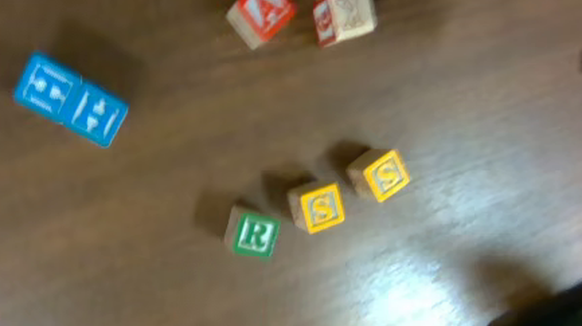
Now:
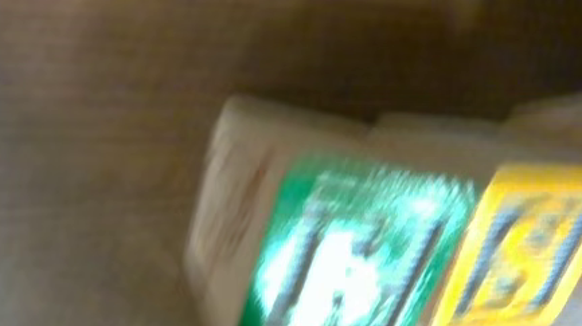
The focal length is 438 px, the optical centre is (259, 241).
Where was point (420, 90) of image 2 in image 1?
[303, 174]
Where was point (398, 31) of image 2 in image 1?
[290, 164]
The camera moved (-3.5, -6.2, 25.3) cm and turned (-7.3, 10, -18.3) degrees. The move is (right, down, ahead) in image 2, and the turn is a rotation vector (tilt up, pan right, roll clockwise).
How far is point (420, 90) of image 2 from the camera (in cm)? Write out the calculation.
Match in image 1: (303, 174)
Lens distortion: small
Without the rotation = (303, 174) rotated by (7.3, -10, 18.3) degrees = (256, 122)
Parallax in x = 256 - 420 = -164 px
Pixels from centre = 256 - 259 = -3 px
Depth = (focal length * move right - pixels from centre * move ahead) / parallax = (438 * (-3.5) - (-3) * 25.3) / (-164) = (-1533 - (-75.9)) / (-164) = -1457.1 / (-164) = 8.9 cm
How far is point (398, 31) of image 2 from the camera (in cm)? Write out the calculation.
Match in image 1: (290, 164)
Lens distortion: small
Without the rotation = (290, 164) rotated by (7.3, -10, 18.3) degrees = (247, 108)
Parallax in x = 247 - 398 = -151 px
Pixels from centre = 247 - 259 = -12 px
Depth = (focal length * move right - pixels from centre * move ahead) / parallax = (438 * (-3.5) - (-12) * 25.3) / (-151) = (-1533 - (-303.6)) / (-151) = -1229.4 / (-151) = 8.1 cm
